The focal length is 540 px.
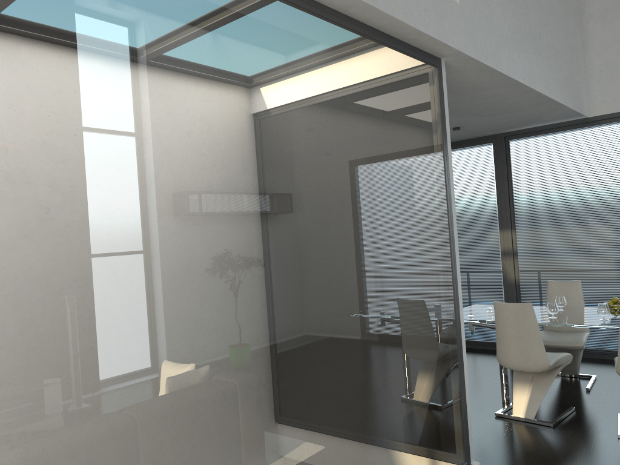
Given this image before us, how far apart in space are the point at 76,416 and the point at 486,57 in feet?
11.2

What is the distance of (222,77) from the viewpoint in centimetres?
207

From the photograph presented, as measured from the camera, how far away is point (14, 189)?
4.79ft

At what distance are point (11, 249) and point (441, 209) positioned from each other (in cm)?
258

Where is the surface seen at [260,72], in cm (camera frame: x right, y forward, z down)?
(-21, 222, -66)

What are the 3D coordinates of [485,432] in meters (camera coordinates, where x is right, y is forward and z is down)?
(1.35, 4.13, 1.53)

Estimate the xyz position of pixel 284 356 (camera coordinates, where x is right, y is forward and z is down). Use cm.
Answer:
(-11, 223, 52)

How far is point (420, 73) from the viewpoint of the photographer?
3.31m

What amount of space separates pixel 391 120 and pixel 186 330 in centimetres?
174

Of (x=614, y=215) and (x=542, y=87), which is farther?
(x=614, y=215)

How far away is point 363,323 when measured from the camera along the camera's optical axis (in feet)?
8.81

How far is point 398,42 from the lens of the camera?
123 inches

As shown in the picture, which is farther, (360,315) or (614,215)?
(614,215)

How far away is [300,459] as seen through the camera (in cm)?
227

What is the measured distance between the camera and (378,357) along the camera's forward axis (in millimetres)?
2767

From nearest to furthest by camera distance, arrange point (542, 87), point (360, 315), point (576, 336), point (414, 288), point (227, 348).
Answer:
point (227, 348), point (360, 315), point (414, 288), point (542, 87), point (576, 336)

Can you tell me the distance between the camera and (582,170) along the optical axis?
608cm

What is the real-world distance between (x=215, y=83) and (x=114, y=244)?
2.46 feet

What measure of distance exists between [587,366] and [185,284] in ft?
17.3

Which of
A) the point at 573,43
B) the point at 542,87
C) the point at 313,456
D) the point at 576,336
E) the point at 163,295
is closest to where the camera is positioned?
the point at 163,295

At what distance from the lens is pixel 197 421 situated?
1877 mm

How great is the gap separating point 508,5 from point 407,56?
1.53 m

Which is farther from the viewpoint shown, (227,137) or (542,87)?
(542,87)
